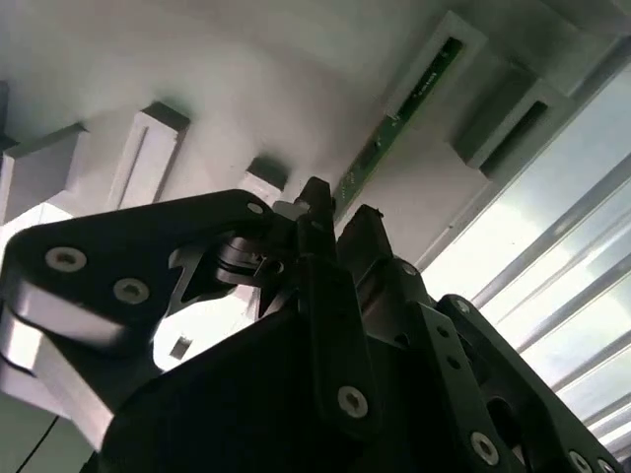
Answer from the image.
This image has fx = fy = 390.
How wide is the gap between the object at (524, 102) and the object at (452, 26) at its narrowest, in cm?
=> 1.9
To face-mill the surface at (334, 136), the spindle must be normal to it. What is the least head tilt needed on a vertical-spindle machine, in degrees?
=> 0
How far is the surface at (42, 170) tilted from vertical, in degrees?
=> 2
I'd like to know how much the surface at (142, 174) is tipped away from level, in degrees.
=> 6
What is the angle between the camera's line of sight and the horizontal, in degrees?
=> 60
